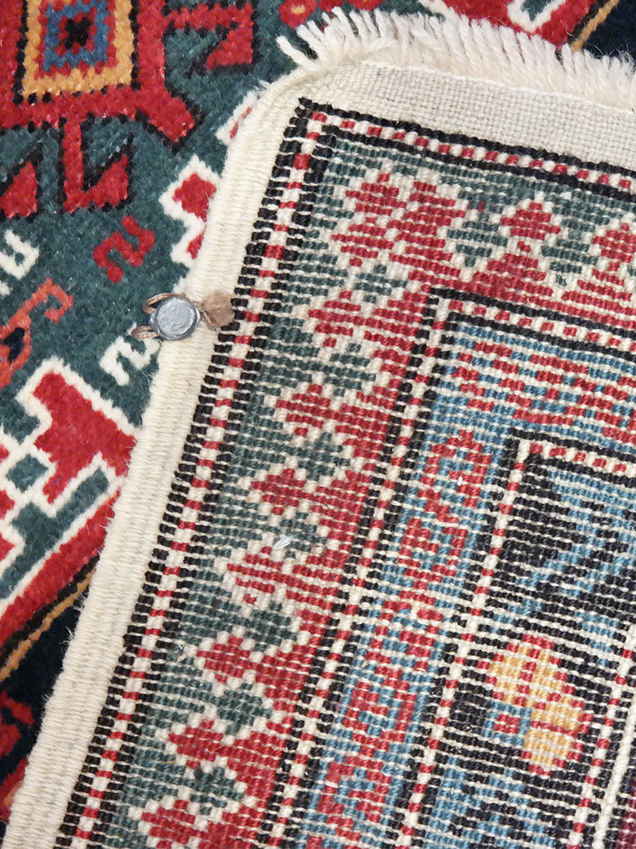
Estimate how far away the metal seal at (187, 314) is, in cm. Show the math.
Opposite edges: (136, 326), (231, 322)
Actual size ≈ 2.4 cm
Size in pixels = √((231 - 136)² + (326 - 322)²) = 95 px
Focal length ≈ 3000 px
Depth = focal length · actual size / size in pixels = 3000 · 2.4 / 95 = 75.8 cm
